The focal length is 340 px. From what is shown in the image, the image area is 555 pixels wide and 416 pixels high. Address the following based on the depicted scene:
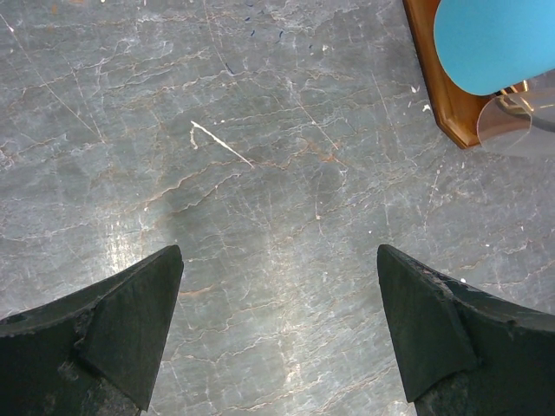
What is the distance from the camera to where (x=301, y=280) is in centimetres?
33.0

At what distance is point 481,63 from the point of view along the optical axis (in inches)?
9.26

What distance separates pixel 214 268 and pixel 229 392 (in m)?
0.116

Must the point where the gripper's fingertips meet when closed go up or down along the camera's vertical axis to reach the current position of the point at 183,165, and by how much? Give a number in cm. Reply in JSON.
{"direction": "up", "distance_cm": 5.6}

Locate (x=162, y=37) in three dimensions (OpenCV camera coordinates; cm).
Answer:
(-10.5, -14.9, 29.3)

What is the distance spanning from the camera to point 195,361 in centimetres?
30.0

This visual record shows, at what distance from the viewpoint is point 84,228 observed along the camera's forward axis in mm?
275

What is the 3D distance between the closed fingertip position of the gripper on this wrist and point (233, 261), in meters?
0.169

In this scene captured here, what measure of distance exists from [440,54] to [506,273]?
0.291 metres

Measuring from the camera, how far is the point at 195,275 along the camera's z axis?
301 mm

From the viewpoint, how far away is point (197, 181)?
30.1 centimetres

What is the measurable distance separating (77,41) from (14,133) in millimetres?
90

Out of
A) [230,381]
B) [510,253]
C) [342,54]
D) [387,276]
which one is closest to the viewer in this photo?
[387,276]

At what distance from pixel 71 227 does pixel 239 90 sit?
186mm

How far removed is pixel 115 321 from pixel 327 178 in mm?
269

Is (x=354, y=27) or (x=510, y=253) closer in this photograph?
(x=354, y=27)

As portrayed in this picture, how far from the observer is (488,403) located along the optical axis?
0.070 m

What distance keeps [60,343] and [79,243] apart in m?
0.236

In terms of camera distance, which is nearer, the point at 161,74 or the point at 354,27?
the point at 161,74

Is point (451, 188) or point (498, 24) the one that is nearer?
point (498, 24)

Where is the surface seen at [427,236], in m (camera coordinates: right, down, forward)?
(0.161, 0.032, 0.374)

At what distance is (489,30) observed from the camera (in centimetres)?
22.0

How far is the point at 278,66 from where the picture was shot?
32.4cm

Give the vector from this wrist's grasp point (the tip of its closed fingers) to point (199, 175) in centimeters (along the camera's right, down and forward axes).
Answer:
(-7.2, -4.8, 15.3)

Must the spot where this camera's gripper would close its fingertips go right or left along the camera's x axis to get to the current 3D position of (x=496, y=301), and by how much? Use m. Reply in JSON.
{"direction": "right", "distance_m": 0.055}

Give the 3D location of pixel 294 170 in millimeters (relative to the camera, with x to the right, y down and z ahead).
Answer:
(11, -36, 328)

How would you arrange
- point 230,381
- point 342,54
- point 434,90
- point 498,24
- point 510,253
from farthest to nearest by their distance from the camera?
point 510,253 > point 434,90 > point 342,54 > point 230,381 > point 498,24
